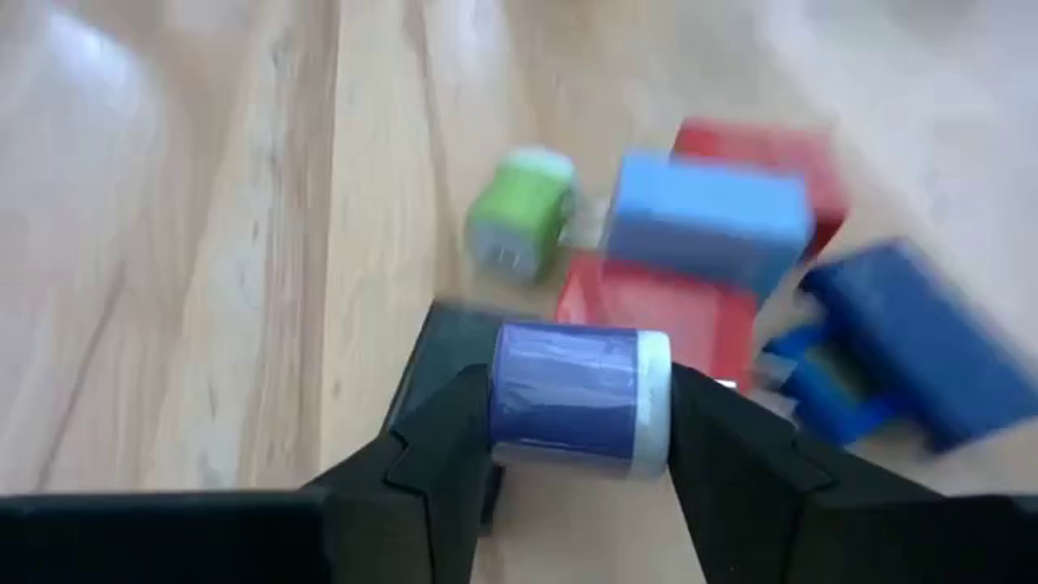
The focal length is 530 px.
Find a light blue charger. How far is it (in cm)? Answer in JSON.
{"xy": [711, 219], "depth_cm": 15.1}
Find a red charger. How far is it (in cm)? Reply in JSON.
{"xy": [618, 294], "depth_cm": 15.5}
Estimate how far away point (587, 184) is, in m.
0.221
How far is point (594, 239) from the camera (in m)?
0.202
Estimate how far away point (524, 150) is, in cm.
23.2
